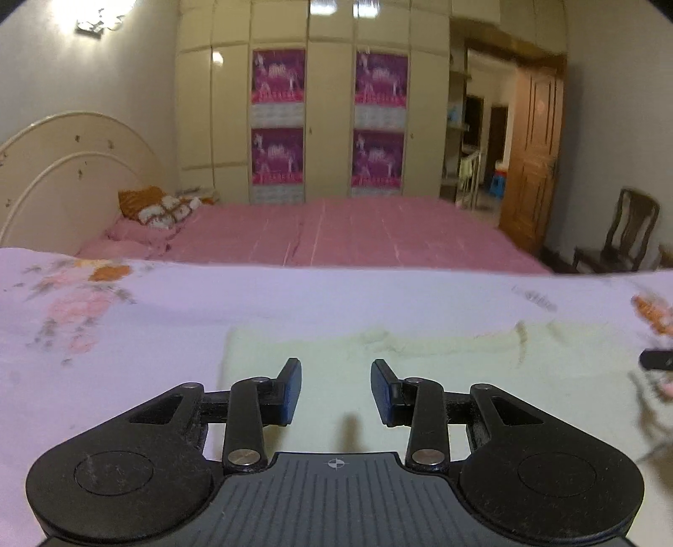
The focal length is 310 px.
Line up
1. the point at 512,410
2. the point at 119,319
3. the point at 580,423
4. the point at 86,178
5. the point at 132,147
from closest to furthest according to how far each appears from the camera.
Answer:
the point at 512,410 < the point at 580,423 < the point at 119,319 < the point at 86,178 < the point at 132,147

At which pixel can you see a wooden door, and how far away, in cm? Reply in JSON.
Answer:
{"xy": [532, 156], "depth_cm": 245.5}

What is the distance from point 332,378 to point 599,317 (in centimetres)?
34.3

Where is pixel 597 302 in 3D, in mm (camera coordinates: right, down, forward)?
(355, 11, 325)

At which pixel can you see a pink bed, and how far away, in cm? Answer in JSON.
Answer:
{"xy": [337, 232], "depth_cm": 127.3}

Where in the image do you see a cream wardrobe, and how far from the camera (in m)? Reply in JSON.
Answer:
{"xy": [328, 101], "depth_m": 1.976}

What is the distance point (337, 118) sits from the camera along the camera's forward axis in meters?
2.052

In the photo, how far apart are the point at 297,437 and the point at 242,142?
233.1cm

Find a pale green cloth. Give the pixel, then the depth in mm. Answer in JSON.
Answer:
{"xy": [483, 368], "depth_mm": 222}

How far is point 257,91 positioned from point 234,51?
0.383 meters

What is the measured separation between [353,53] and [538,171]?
6.490ft

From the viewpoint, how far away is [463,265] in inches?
41.51

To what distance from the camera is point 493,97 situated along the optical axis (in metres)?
4.637

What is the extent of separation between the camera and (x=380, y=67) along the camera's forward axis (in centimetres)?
186.1

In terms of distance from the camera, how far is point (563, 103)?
1808 millimetres

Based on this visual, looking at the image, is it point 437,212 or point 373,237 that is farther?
point 437,212

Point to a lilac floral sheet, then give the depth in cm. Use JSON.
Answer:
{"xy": [105, 337], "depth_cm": 22.3}

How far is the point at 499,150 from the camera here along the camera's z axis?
4926 millimetres

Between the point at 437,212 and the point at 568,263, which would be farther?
the point at 568,263

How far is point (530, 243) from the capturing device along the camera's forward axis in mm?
2674

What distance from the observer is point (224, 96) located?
1.853 metres

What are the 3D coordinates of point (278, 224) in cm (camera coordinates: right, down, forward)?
(-29.3, -33.9, 150.3)
